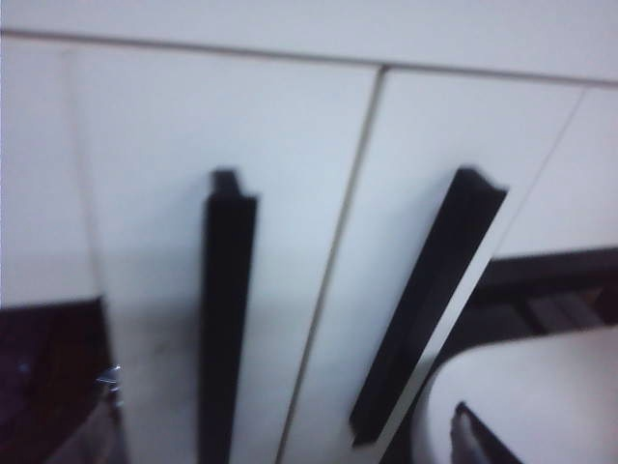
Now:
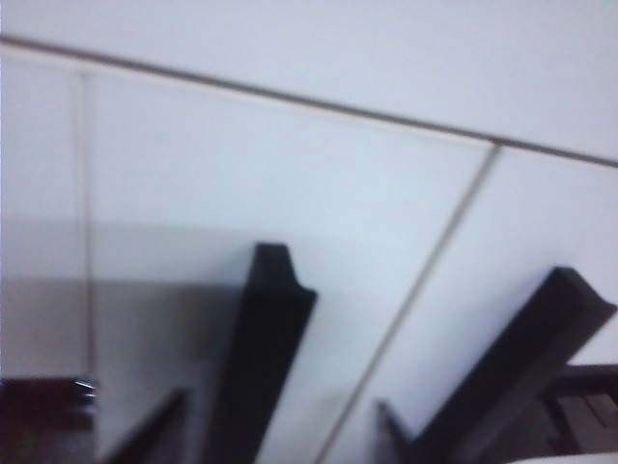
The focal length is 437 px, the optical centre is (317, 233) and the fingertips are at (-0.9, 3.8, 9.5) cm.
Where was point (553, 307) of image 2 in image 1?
[461, 200]
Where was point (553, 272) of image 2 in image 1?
[457, 172]
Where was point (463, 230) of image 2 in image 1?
[372, 145]
